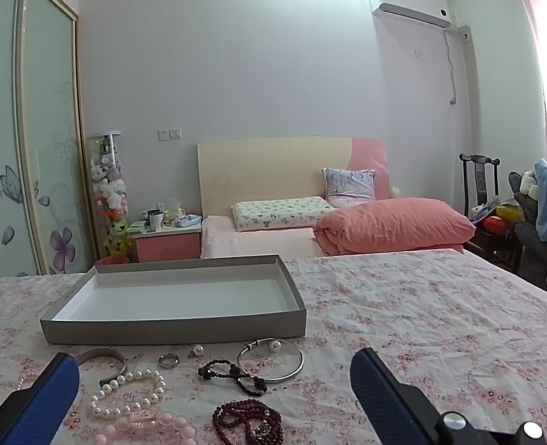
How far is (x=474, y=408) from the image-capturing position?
8.75 inches

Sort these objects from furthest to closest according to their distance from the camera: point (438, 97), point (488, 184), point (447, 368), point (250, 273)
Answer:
point (438, 97) → point (488, 184) → point (250, 273) → point (447, 368)

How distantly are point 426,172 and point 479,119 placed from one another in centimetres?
86.1

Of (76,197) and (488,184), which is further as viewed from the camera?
(488,184)

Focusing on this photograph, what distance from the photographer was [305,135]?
8.157 feet

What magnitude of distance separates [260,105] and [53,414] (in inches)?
98.41

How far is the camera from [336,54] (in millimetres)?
2410

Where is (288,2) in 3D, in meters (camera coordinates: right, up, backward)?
(0.206, 1.802, -2.255)

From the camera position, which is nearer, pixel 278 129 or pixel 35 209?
pixel 35 209

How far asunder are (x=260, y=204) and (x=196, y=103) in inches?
35.52

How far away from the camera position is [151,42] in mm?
2125

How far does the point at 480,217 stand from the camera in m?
2.082

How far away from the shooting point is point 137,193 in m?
2.321

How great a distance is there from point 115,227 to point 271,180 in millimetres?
1181

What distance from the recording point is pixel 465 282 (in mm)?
499

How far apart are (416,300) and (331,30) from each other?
101.71 inches

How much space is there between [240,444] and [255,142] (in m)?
2.287

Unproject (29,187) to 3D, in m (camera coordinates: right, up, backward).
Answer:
(-1.256, 0.222, -1.368)

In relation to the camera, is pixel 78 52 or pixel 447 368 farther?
pixel 78 52

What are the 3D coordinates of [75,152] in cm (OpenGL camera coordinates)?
(-141.2, 55.2, -203.6)

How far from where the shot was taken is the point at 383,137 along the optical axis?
8.565ft

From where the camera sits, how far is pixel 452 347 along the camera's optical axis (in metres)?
0.321

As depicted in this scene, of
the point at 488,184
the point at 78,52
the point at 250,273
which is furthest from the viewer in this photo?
the point at 488,184
